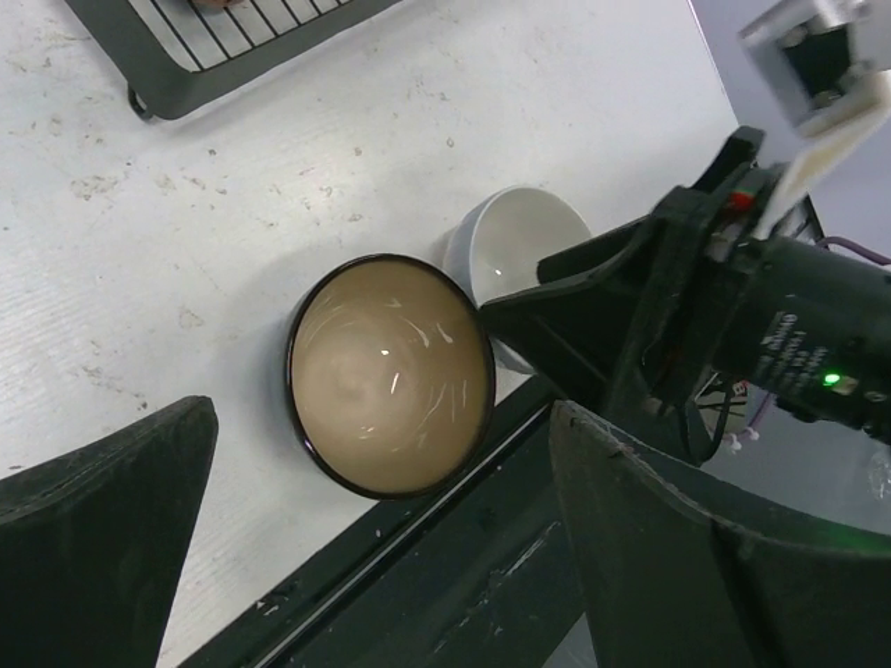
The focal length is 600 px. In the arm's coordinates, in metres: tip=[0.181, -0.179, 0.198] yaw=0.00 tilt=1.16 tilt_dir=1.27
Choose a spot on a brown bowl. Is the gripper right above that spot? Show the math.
Brown bowl: pixel (390, 365)
Going straight down, the gripper lands at: (186, 429)
Gap right in the image ≈ 0.113 m
Gap up in the image ≈ 0.041 m
Image right, in the arm's axes = (cos(yaw), sin(yaw)) = (cos(0.00), sin(0.00)) = (1.000, 0.000)
Image up, in the arm's axes = (-sin(yaw), cos(yaw)) = (0.000, 1.000)
Move = gap right × image right + gap up × image up = 0.113 × (1.000, 0.000) + 0.041 × (0.000, 1.000) = (0.113, 0.041) m
Target = tip + move = (0.181, -0.179) + (0.113, 0.041) = (0.294, -0.138) m
Distance to move = √(0.113² + 0.041²) = 0.120 m
Lined up (within 0.02 m)? 0.120 ≥ 0.02, so no
